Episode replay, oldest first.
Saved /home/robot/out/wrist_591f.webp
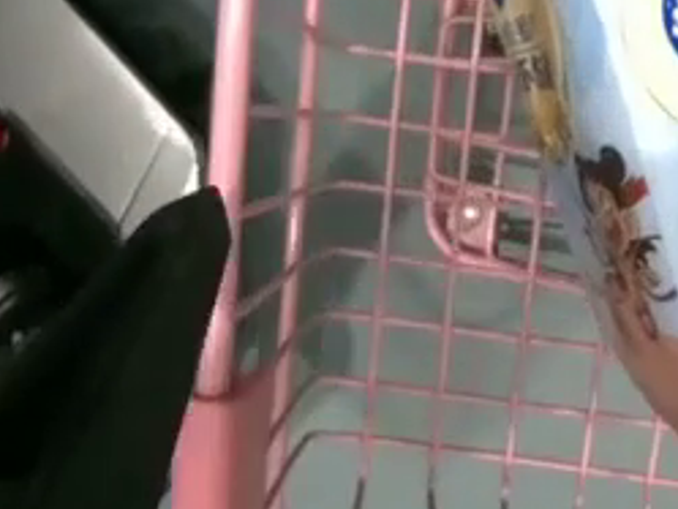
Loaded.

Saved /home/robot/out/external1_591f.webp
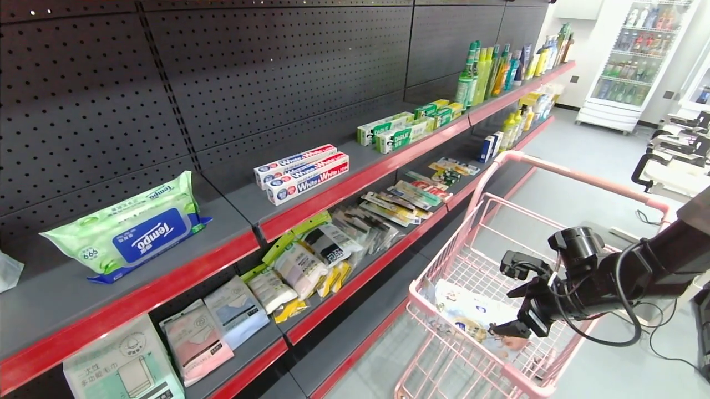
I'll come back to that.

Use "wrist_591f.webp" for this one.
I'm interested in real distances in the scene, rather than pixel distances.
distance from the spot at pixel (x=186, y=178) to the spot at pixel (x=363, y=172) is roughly 22.0cm
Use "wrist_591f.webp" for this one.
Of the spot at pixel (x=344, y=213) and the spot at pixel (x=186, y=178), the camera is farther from the spot at pixel (x=344, y=213).
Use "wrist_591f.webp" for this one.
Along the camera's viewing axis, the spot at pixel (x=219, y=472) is 21.1cm out.
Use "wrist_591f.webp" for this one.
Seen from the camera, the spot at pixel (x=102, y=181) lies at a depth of 76.0cm.
